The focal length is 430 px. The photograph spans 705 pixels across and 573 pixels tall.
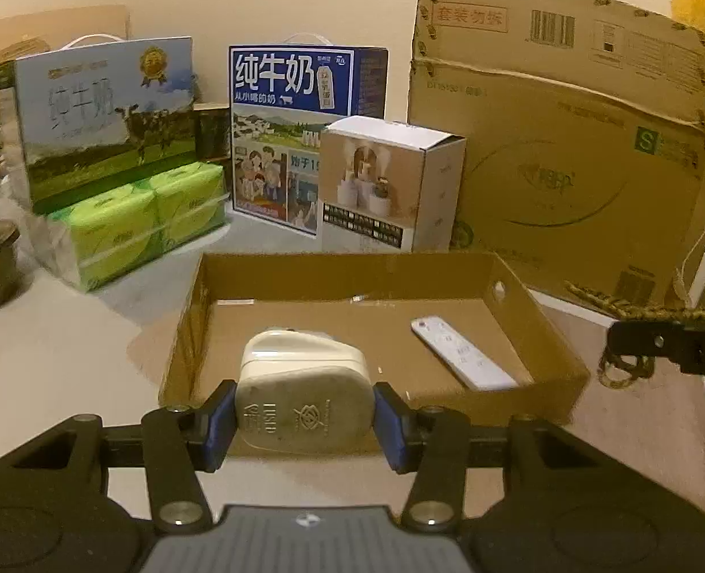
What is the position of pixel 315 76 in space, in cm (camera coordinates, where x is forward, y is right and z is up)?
(50.4, -4.2, 27.2)

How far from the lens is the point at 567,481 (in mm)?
65

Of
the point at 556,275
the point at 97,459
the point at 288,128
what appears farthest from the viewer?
the point at 288,128

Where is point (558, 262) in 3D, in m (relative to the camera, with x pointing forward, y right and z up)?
(0.506, 0.268, 0.031)

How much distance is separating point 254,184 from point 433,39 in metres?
0.34

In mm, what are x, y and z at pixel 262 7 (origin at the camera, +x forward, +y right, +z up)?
(1146, -267, 906)

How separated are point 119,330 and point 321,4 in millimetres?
1126

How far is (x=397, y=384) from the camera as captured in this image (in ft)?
1.22

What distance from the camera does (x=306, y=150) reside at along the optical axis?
0.56 m

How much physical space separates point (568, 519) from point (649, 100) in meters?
0.50

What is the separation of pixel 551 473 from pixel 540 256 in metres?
0.50

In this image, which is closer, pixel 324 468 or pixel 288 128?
pixel 324 468

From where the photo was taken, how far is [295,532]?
0.06 metres

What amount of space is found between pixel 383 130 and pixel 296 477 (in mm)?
356

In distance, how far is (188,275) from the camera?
0.50 m

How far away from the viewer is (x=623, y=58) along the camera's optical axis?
14.20 inches

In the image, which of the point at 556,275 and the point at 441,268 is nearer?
the point at 441,268

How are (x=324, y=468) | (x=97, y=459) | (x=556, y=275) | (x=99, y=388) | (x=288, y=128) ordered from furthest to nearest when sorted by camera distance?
(x=288, y=128)
(x=556, y=275)
(x=99, y=388)
(x=324, y=468)
(x=97, y=459)

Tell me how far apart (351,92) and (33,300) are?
18.64 inches

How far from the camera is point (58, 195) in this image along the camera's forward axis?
1.377 ft

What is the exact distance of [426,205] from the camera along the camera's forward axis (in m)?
0.45

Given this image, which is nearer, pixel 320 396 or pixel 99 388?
pixel 320 396

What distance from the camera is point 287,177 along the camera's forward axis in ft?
1.97
